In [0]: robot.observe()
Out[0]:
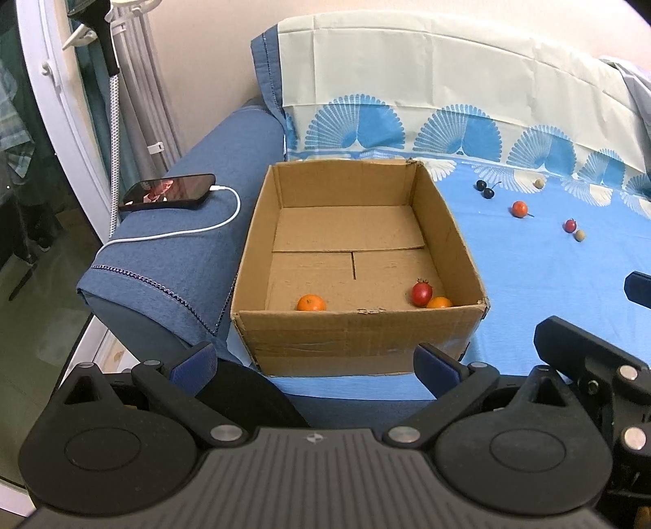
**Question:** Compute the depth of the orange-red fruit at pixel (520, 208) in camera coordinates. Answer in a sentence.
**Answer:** The camera sees the orange-red fruit at pixel (520, 208) at a depth of 565 millimetres.

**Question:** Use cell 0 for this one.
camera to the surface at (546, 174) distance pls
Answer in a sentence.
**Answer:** The surface at (546, 174) lies at roughly 688 millimetres from the camera.

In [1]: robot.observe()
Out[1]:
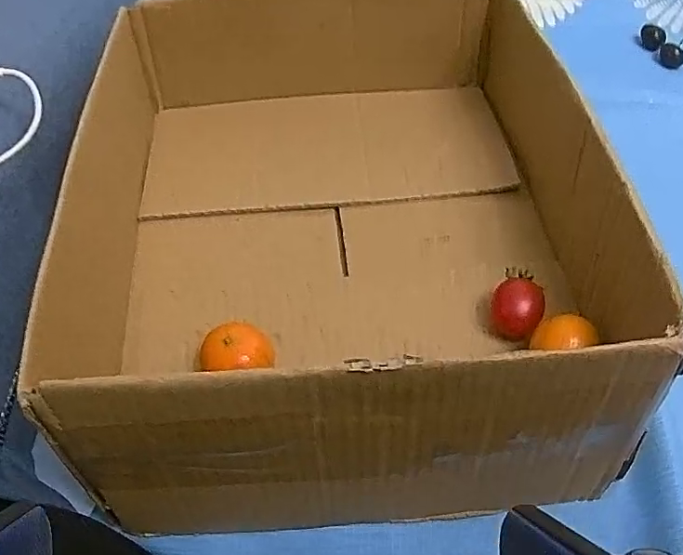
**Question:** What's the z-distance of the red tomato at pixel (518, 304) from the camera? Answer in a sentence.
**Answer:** The red tomato at pixel (518, 304) has a depth from the camera of 371 millimetres.

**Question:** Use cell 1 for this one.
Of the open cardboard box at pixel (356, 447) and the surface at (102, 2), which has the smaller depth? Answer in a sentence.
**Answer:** Of the open cardboard box at pixel (356, 447) and the surface at (102, 2), the lower depth value goes to the open cardboard box at pixel (356, 447).

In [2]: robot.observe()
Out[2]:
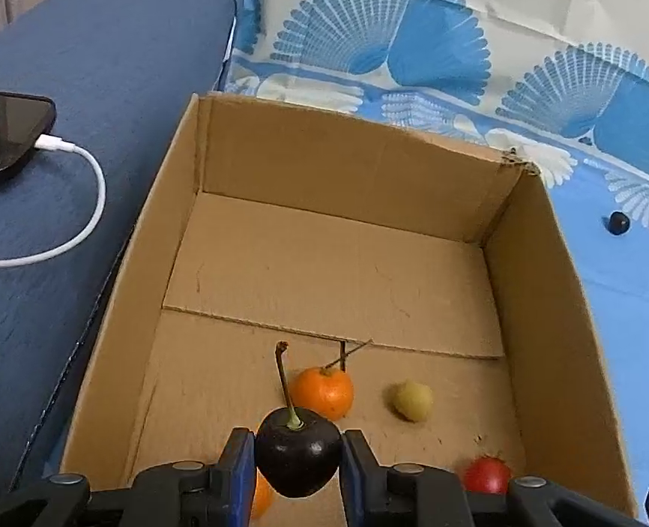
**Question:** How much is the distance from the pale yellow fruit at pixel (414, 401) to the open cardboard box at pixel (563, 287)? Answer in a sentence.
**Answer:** Measured point to point, the pale yellow fruit at pixel (414, 401) and the open cardboard box at pixel (563, 287) are 132 millimetres apart.

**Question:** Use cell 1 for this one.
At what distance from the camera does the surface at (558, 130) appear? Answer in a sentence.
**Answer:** The surface at (558, 130) is at a depth of 405 millimetres.

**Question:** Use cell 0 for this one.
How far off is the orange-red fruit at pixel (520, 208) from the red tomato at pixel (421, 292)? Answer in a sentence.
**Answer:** The vector from the red tomato at pixel (421, 292) to the orange-red fruit at pixel (520, 208) has a length of 392 millimetres.

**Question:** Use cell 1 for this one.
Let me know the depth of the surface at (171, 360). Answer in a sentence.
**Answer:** The surface at (171, 360) appears at a camera distance of 385 millimetres.

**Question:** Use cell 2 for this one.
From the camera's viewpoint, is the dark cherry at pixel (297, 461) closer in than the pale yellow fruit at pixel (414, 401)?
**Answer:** Yes.

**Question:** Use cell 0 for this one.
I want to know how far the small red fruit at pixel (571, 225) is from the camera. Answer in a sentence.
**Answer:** Measured from the camera, the small red fruit at pixel (571, 225) is 526 millimetres away.

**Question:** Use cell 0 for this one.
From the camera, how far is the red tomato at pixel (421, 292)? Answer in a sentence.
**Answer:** The red tomato at pixel (421, 292) has a depth from the camera of 406 millimetres.

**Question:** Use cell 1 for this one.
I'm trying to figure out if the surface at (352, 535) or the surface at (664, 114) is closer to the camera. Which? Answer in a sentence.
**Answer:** When the surface at (352, 535) and the surface at (664, 114) are compared by distance to the camera, the closer is the surface at (352, 535).

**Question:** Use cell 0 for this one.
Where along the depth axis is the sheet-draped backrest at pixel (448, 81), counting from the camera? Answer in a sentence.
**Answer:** The sheet-draped backrest at pixel (448, 81) lies at roughly 632 millimetres from the camera.

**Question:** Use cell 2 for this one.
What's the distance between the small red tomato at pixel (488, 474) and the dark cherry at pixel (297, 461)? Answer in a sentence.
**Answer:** The dark cherry at pixel (297, 461) lies at a distance from the small red tomato at pixel (488, 474) of about 231 millimetres.

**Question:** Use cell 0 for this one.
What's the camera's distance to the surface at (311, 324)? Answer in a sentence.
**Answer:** The range from the camera to the surface at (311, 324) is 311 millimetres.

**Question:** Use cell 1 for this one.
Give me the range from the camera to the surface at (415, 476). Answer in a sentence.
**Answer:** Measured from the camera, the surface at (415, 476) is 315 millimetres away.

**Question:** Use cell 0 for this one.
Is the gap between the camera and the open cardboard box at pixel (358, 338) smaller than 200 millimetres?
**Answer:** No.

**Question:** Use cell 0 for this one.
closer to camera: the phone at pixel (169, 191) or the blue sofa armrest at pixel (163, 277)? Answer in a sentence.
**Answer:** Between the phone at pixel (169, 191) and the blue sofa armrest at pixel (163, 277), the one that comes first in depth is the blue sofa armrest.

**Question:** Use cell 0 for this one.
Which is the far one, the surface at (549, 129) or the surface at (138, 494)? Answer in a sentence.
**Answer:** As for the surface at (549, 129) and the surface at (138, 494), the farther away is the surface at (549, 129).

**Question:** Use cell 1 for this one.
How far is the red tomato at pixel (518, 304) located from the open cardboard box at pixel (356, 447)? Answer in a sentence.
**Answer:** distance from the red tomato at pixel (518, 304) to the open cardboard box at pixel (356, 447) is roughly 134 millimetres

